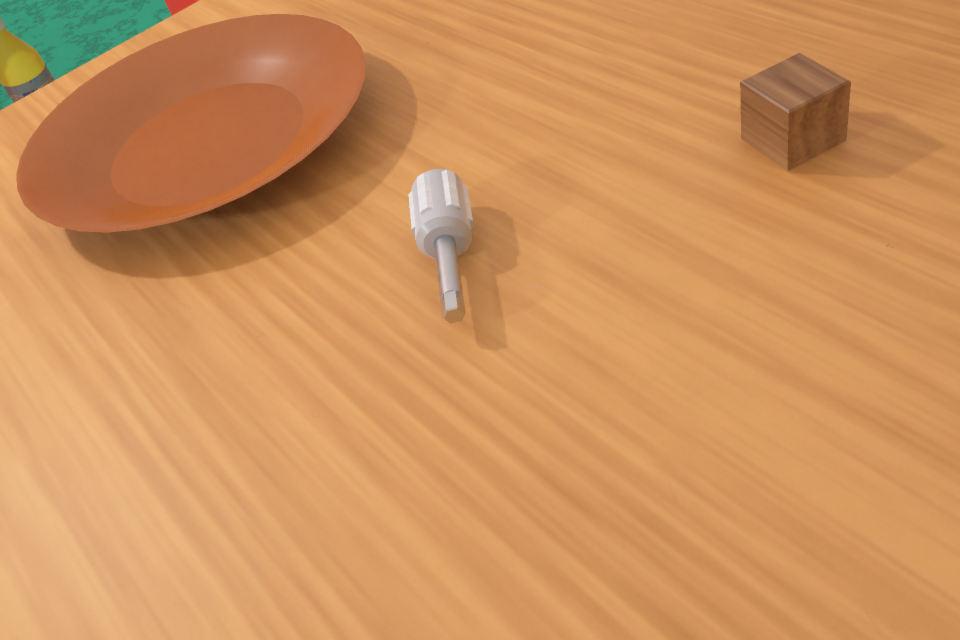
The plate at pixel column 191, row 123 is how far from the camera? (in cm) -> Around 53.3 cm.
How wide should I open the fingers to get around the block at pixel column 794, row 110? (in cm) -> Around 5.1 cm.
please estimate depth for the block at pixel column 794, row 110
(in cm) -> Around 37.9 cm.
